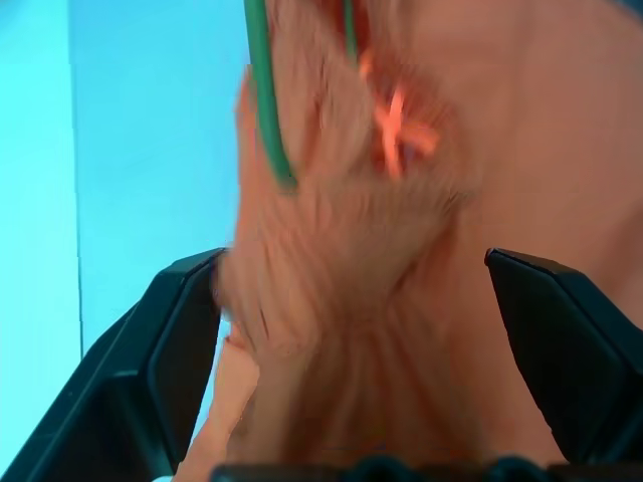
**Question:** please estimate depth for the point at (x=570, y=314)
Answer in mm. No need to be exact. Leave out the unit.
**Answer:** 72

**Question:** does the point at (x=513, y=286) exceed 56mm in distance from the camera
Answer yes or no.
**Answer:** Yes.

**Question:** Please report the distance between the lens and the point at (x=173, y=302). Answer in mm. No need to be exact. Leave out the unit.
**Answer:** 72

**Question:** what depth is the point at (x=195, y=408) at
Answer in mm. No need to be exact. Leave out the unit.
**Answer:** 79

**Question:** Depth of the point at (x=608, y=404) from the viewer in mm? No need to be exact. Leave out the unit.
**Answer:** 63

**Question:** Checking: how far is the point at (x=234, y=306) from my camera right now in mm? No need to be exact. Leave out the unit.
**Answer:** 82

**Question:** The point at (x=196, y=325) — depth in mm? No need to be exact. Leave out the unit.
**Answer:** 77

